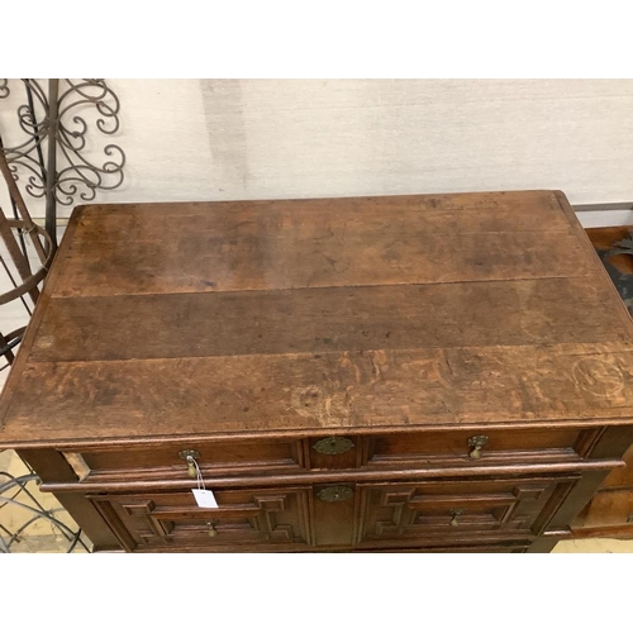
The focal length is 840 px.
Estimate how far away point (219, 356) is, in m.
1.38
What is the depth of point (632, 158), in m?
1.69
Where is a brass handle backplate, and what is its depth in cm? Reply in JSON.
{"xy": [333, 444], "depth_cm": 135.6}
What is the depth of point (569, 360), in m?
1.37
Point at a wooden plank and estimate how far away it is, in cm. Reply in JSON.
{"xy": [317, 243], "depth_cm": 155.3}
